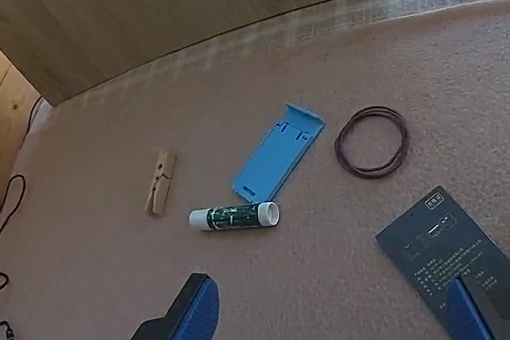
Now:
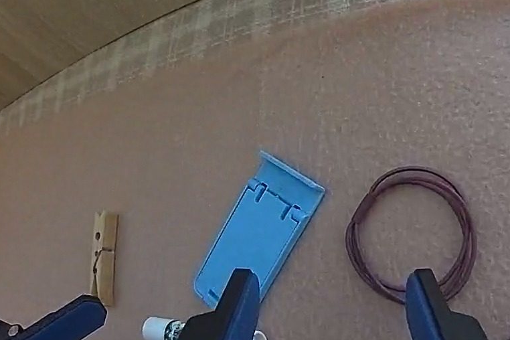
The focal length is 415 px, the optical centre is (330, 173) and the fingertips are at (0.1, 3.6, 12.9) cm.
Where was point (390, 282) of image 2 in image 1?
[360, 167]
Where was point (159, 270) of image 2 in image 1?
[205, 181]
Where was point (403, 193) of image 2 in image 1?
[368, 120]
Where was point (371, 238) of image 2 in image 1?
[349, 145]
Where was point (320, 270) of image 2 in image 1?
[317, 165]
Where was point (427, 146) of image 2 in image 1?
[384, 96]
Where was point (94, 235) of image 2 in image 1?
[157, 166]
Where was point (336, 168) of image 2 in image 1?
[331, 111]
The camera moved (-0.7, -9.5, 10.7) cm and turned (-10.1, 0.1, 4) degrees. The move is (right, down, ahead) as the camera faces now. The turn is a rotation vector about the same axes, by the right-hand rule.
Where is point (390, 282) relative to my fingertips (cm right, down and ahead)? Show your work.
Match in image 1: (360, 167)
Lens distortion: small
With the camera's turn undone = (360, 167) rotated by (10.1, -0.1, -4) degrees = (357, 91)
Disparity in y = 91 - 282 = -191 px
Pixels from centre = 91 - 173 = -82 px
Depth = (focal length * move down - pixels from centre * move ahead) / disparity = (415 * (-9.5) - (-82) * 10.7) / (-191) = (-3942.5 - (-877.4)) / (-191) = -3065.1 / (-191) = 16.0 cm
Right of the camera = (x - centre x) * depth / focal length = (390 - 330) * 16.0 / 415 = 2.3 cm
Down from the camera = (y - centre y) * depth / focal length = (282 - 173) * 16.0 / 415 = 4.2 cm
Offset = (right, down, depth) - fingertips = (2.3, 4.2, 16.0) - (0.1, 3.6, 12.9) = (2.2, 0.6, 3.1) cm
Between the fingers? no
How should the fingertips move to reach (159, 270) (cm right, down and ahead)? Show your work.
Match in image 1: (205, 181)
Lens distortion: noticeable, but triangulation still works here
With the camera's turn undone = (205, 181) rotated by (10.1, -0.1, -4) degrees = (201, 116)
Disparity in y = 116 - 270 = -154 px
Pixels from centre = 116 - 173 = -57 px
Depth = (focal length * move down - pixels from centre * move ahead) / disparity = (415 * (-9.5) - (-57) * 10.7) / (-154) = (-3942.5 - (-609.9)) / (-154) = -3332.6 / (-154) = 21.6 cm
Right of the camera ≈ -9.7 cm
Down from the camera ≈ 5.5 cm
Offset = (right, down, depth) - fingertips = (-9.7, 5.5, 21.6) - (0.1, 3.6, 12.9) = (-9.8, 1.9, 8.7) cm
Between the fingers? no
